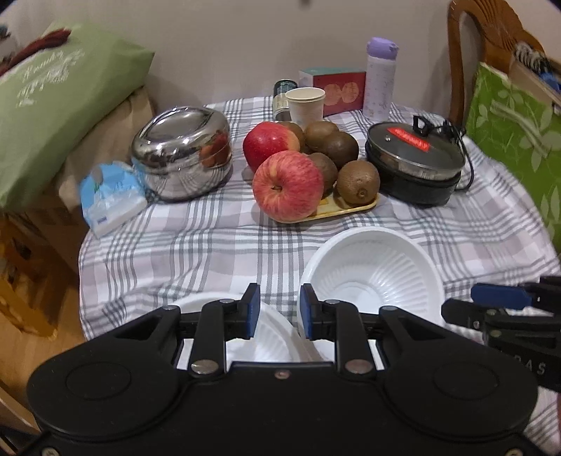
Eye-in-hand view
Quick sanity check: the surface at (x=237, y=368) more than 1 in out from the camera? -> Yes.
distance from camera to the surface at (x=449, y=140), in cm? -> Maybe 33 cm.
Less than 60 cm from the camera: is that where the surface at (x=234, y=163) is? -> Yes.
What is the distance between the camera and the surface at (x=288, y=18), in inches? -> Its depth is about 19 in.
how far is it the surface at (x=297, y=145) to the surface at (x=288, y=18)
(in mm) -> I get 419 mm.
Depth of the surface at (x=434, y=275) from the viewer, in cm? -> Maybe 20 cm.
